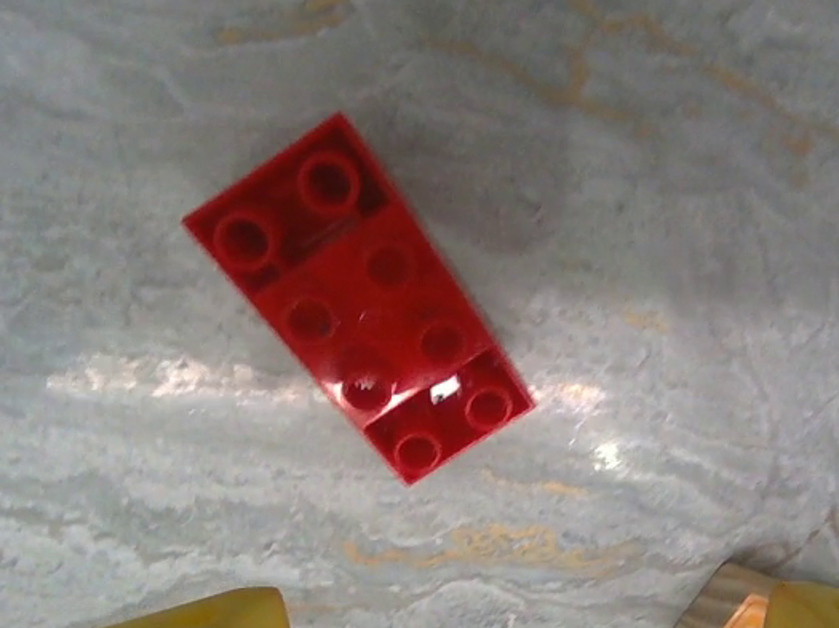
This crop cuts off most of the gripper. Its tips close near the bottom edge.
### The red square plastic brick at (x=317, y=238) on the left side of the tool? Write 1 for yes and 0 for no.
1

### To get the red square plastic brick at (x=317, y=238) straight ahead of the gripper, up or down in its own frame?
Up.

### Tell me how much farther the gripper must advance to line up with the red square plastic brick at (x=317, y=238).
3.5 centimetres.

